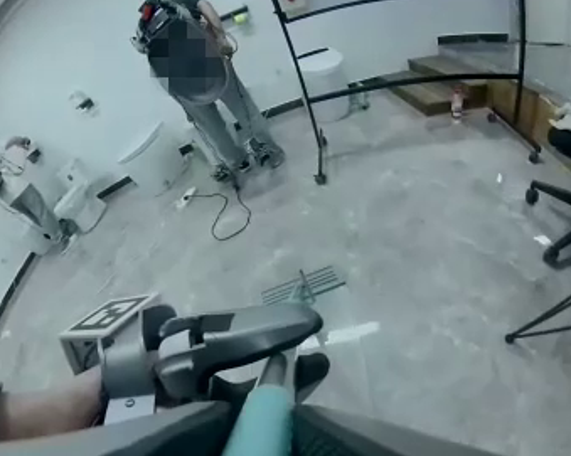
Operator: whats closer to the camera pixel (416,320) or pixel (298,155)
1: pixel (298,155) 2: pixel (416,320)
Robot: 2
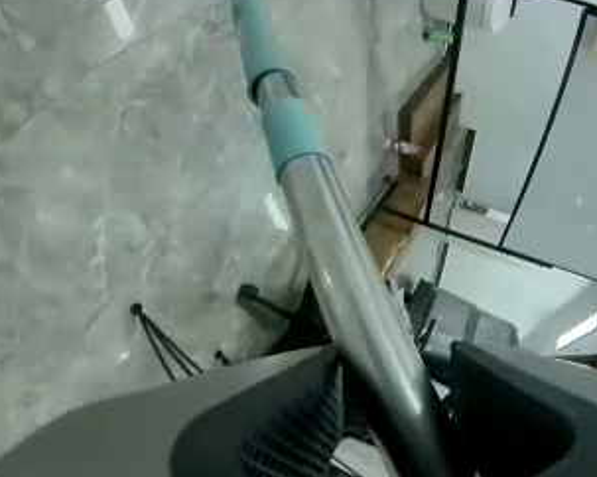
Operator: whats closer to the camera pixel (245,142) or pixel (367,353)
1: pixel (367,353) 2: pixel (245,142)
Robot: 1
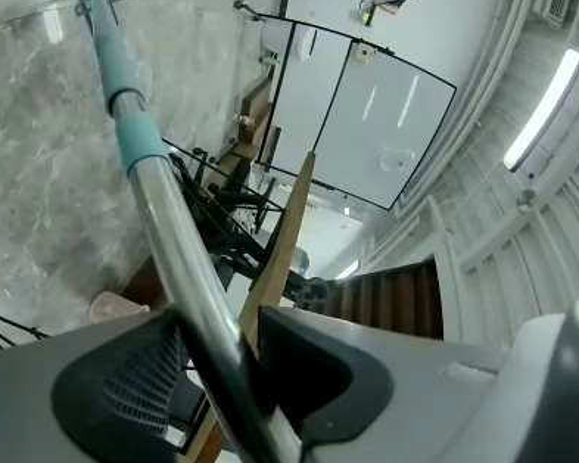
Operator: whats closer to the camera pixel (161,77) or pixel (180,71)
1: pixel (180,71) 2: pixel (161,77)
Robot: 2
